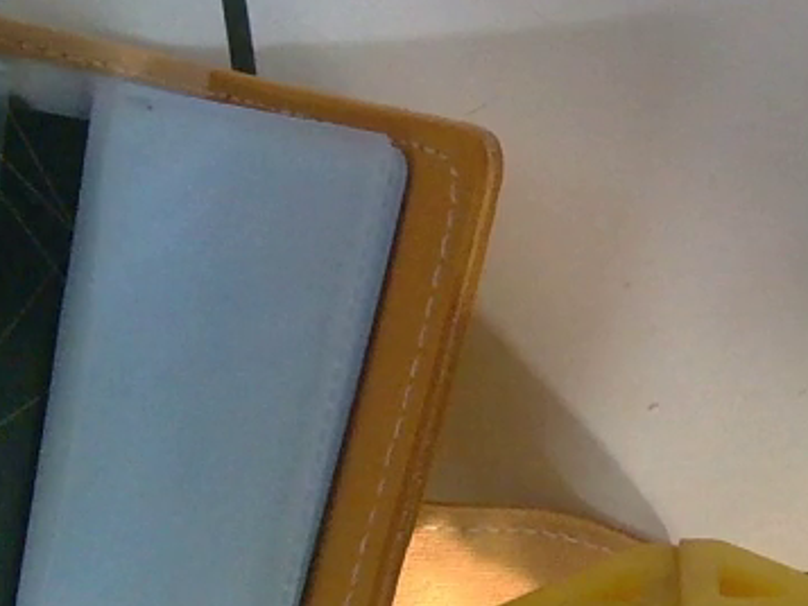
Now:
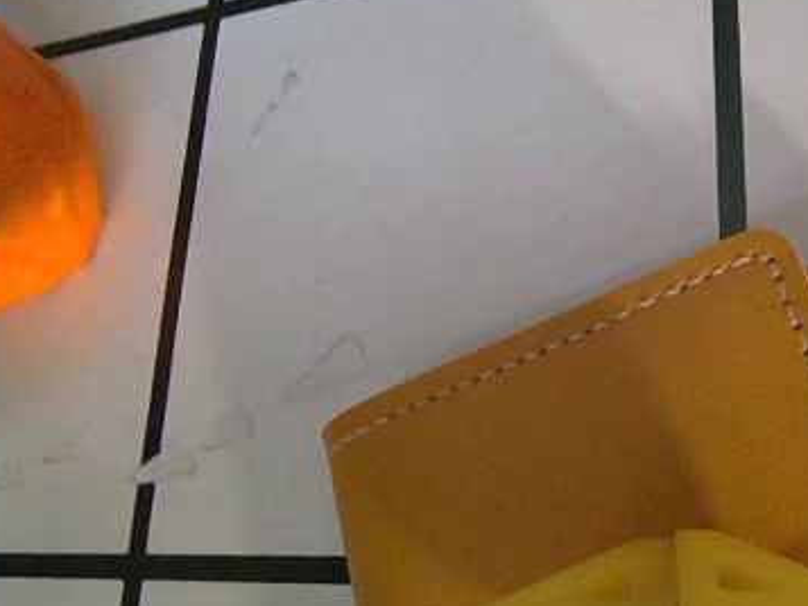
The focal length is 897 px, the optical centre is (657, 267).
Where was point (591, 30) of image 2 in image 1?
out of view
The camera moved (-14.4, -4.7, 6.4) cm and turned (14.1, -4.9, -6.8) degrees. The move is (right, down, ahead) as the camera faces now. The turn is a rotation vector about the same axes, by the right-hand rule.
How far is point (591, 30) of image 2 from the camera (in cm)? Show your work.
Match in image 1: out of view, so can't triangulate
Estimated depth: about 12.8 cm
